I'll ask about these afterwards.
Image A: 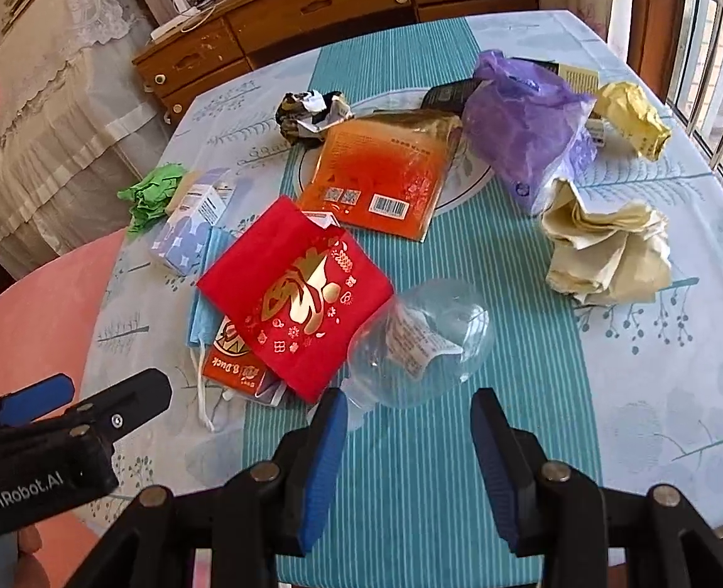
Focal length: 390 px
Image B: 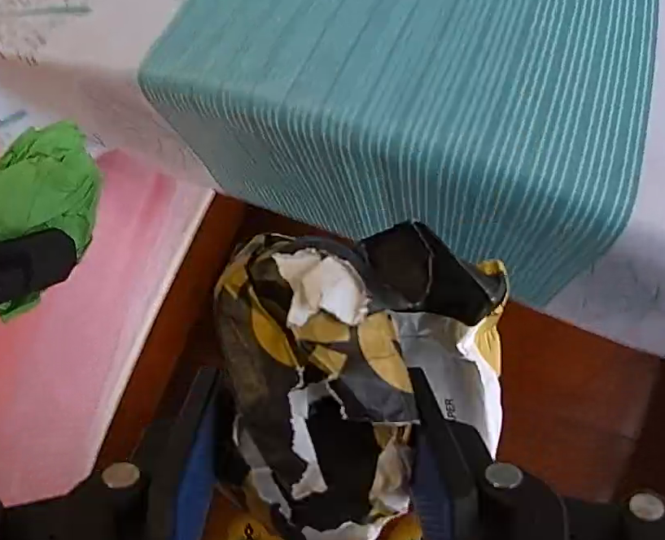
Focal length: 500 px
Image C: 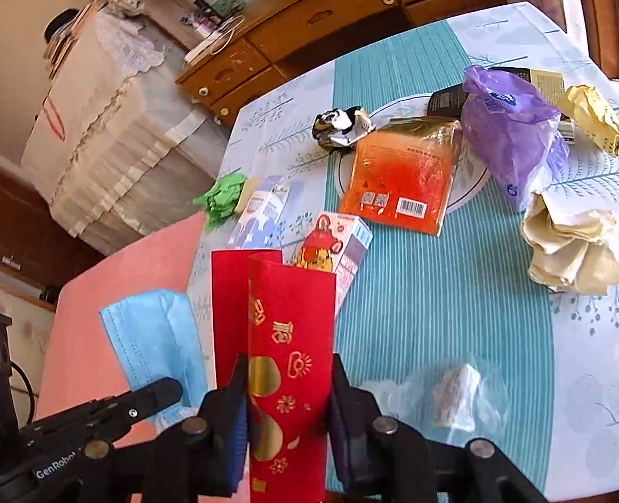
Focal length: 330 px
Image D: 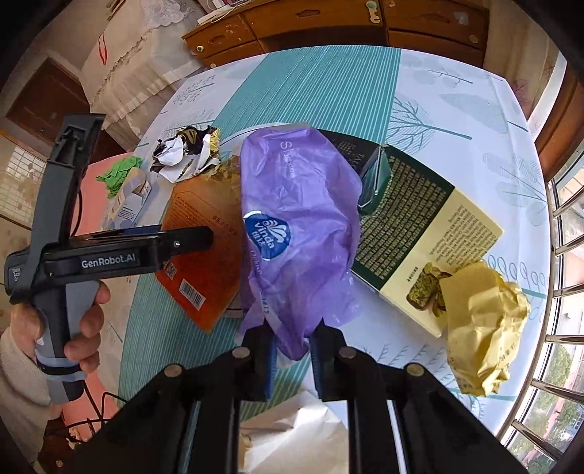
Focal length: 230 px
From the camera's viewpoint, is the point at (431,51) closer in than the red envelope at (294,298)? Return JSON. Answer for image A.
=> {"result": false}
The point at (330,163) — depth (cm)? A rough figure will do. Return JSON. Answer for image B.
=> {"result_cm": 21}
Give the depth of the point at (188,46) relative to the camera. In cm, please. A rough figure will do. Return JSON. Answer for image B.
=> {"result_cm": 22}
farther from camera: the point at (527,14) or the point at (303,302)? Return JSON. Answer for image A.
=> {"result": "point at (527,14)"}
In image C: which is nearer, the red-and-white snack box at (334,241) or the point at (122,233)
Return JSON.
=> {"result": "red-and-white snack box at (334,241)"}
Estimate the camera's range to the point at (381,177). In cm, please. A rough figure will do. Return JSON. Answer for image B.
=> {"result_cm": 20}
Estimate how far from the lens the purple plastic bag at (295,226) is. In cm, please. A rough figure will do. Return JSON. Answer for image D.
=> {"result_cm": 10}
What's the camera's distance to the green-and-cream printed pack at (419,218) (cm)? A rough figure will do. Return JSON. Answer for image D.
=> {"result_cm": 12}
